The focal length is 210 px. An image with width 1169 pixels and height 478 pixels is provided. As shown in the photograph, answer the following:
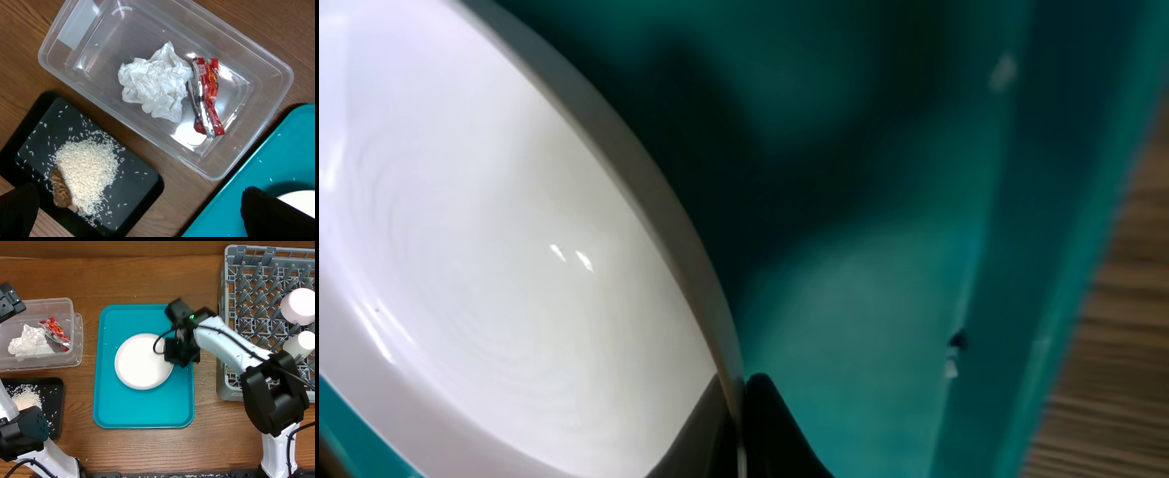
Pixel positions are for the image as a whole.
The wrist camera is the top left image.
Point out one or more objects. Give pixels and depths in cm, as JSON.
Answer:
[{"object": "rice", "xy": [85, 172], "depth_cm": 39.9}, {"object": "brown scrap", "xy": [60, 187], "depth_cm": 38.7}, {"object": "black tray", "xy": [22, 145], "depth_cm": 39.9}]

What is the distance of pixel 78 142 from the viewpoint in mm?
399

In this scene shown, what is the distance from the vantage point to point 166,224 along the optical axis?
0.41 m

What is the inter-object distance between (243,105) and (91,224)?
365 millimetres

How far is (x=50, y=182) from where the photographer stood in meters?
0.40

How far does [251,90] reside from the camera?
39.1cm

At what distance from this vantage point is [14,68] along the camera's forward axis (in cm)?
39.7

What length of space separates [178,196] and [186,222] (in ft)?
0.18

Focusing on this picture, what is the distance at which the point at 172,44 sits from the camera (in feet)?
1.28

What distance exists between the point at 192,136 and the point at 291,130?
176 mm

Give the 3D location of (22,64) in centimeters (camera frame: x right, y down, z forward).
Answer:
(-26.4, -10.5, 39.6)

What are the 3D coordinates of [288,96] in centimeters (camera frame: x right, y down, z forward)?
(23.5, -3.9, 39.8)

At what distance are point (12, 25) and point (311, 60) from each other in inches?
22.07

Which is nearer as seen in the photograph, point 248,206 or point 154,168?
point 248,206

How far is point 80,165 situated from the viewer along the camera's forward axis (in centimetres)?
39.8

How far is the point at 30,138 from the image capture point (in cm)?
39.9

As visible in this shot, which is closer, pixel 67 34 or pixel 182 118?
pixel 67 34
